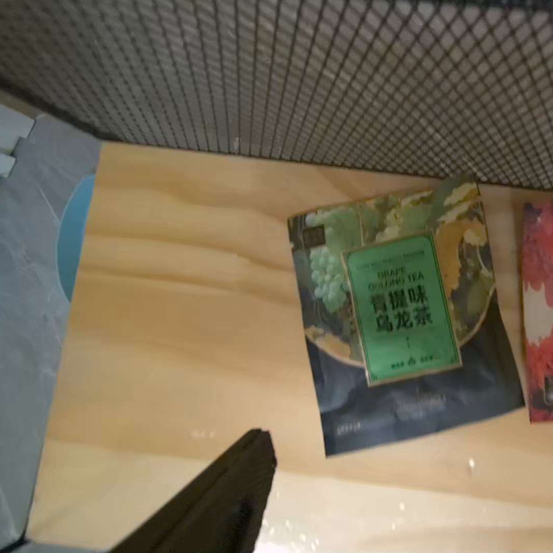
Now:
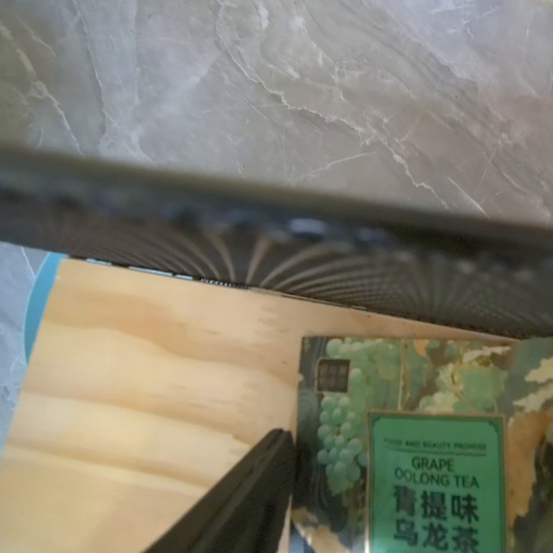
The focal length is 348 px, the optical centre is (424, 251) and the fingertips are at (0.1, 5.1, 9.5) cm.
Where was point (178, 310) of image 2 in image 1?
[192, 172]
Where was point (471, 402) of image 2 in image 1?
[410, 226]
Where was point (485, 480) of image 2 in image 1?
[427, 273]
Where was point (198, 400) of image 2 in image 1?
[213, 232]
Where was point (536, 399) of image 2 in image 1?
[452, 214]
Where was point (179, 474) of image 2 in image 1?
[205, 281]
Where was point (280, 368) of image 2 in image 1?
[275, 206]
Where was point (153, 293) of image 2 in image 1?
[172, 162]
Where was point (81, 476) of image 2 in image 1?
[135, 287]
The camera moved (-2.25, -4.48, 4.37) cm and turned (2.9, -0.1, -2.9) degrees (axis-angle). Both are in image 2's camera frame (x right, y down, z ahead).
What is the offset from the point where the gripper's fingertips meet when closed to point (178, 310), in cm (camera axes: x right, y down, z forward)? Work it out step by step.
Match in image 1: (192, 172)
Lens distortion: small, but non-square pixels can throw off triangulation
Estimated depth ≈ 10.3 cm
Right of the camera = (x - centre x) * depth / focal length = (178 - 424) * 10.3 / 348 = -7.3 cm
Down from the camera = (y - centre y) * depth / focal length = (310 - 251) * 10.3 / 348 = 1.7 cm
Offset = (right, down, depth) - fingertips = (-7.3, 1.7, 10.3) - (0.1, 5.1, 9.5) = (-7.4, -3.4, 0.8) cm
Between the fingers? no
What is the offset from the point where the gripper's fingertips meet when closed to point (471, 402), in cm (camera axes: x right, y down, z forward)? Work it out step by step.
Match in image 1: (410, 226)
Lens distortion: small, but non-square pixels can throw off triangulation
Estimated depth ≈ 9.2 cm
Right of the camera ≈ 1.2 cm
Down from the camera ≈ 3.7 cm
Offset = (right, down, depth) - fingertips = (1.2, 3.7, 9.2) - (0.1, 5.1, 9.5) = (1.1, -1.4, -0.3) cm
Between the fingers? maybe
